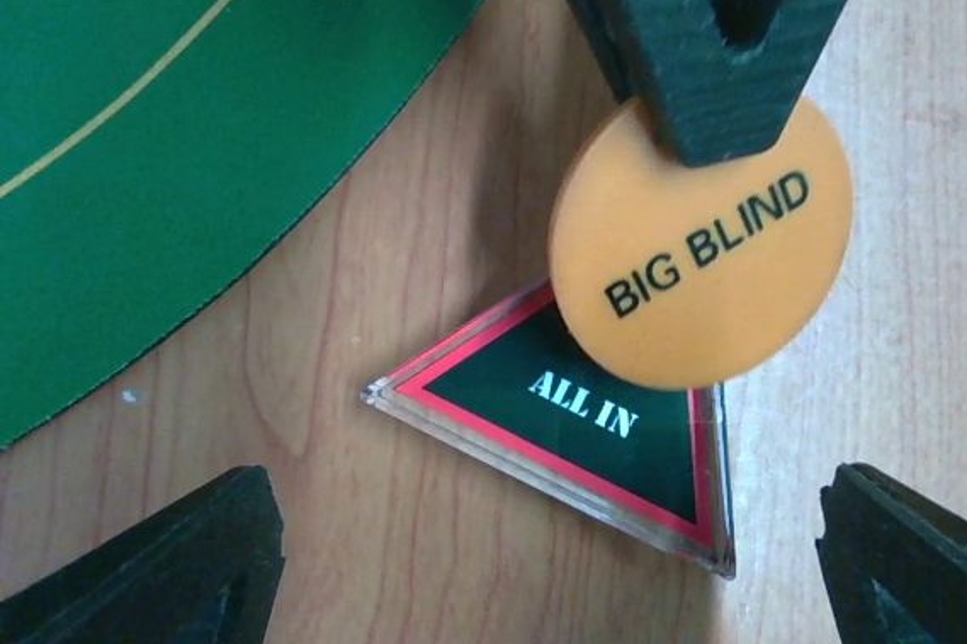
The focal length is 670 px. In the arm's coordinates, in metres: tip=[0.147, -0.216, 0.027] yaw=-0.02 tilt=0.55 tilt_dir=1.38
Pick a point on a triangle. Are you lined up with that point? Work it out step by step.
Triangle: at (507, 389)
Where the gripper would land: (537, 485)
Error right in the image ≈ -0.005 m
Error up in the image ≈ 0.016 m
Image right, in the arm's axes = (cos(yaw), sin(yaw)) = (cos(-0.02), sin(-0.02)) = (1.000, -0.020)
Image up, in the arm's axes = (-sin(yaw), cos(yaw)) = (0.020, 1.000)
Move = error right * image right + error up * image up = -0.005 * (1.000, -0.020) + 0.016 * (0.020, 1.000) = (-0.005, 0.016) m
Goal = tip + move = (0.147, -0.216) + (-0.005, 0.016) = (0.142, -0.200) m
Distance to move = sqrt((-0.005)^2 + 0.016^2) = 0.017 m
Lined up (within 0.02 m)? 0.017 < 0.02, so yes
